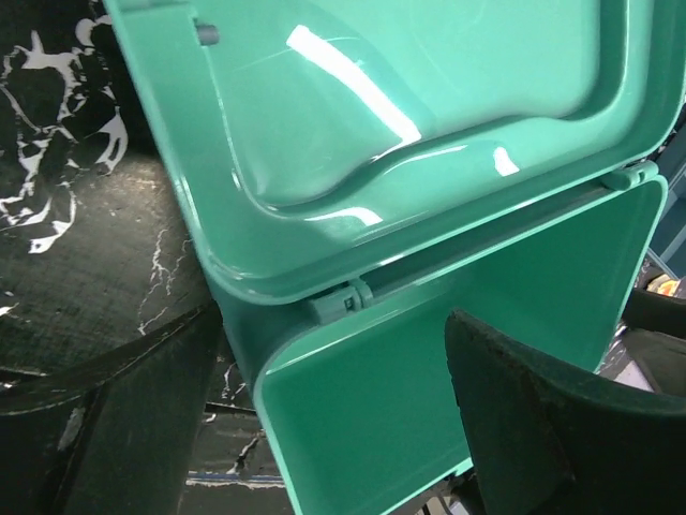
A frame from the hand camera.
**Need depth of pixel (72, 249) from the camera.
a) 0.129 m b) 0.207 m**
b) 0.207 m

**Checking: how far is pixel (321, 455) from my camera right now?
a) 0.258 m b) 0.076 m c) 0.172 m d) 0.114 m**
a) 0.258 m

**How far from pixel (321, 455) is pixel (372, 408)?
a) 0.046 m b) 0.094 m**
a) 0.046 m

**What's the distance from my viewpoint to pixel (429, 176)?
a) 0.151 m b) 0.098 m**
a) 0.151 m

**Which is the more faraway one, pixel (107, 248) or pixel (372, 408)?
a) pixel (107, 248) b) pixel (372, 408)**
b) pixel (372, 408)

